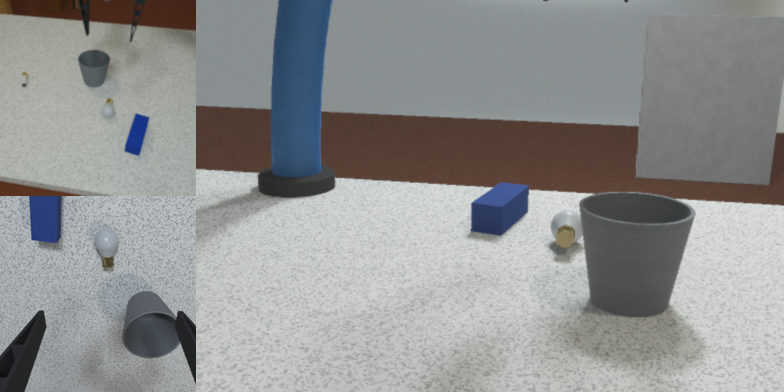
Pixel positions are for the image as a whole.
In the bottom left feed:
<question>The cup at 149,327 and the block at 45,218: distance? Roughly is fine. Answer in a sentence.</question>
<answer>A straight line from the cup at 149,327 to the block at 45,218 would be 23 cm long.</answer>
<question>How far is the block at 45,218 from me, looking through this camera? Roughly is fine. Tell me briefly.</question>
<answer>The block at 45,218 is at a depth of 28 cm.</answer>
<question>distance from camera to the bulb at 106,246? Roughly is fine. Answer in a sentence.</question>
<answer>Along the camera's viewing axis, the bulb at 106,246 is 30 cm out.</answer>
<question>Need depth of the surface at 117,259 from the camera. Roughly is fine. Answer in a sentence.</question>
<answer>The distance between the lens and the surface at 117,259 is 34 cm.</answer>
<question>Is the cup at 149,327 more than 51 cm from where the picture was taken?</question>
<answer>no</answer>
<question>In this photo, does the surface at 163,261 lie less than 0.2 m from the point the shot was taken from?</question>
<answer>no</answer>
